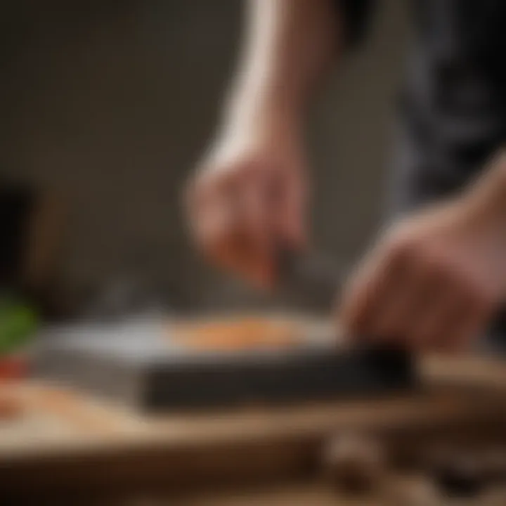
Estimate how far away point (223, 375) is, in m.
1.542
